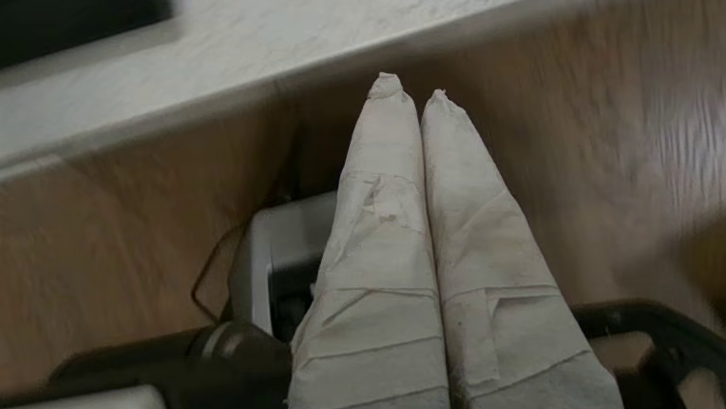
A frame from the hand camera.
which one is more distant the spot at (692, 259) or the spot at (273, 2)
The spot at (692, 259)
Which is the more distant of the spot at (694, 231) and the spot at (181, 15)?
The spot at (694, 231)
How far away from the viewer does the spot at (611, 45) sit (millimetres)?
1049 mm
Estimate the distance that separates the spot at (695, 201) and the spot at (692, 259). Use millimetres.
108 mm
